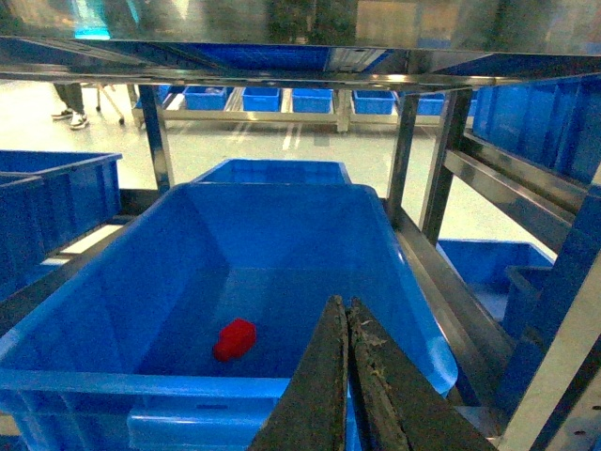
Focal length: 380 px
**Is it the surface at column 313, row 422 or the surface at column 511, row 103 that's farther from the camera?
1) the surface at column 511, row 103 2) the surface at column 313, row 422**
1

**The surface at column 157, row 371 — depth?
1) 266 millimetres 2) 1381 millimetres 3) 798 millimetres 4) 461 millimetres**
4

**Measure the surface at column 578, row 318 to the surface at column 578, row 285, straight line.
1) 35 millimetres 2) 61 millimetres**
1

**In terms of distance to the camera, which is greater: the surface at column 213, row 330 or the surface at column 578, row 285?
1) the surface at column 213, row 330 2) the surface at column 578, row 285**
1

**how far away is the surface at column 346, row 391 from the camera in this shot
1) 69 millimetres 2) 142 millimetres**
1

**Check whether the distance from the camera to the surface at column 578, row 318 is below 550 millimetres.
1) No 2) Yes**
2

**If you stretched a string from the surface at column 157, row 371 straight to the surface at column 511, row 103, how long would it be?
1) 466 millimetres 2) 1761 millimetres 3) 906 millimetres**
3

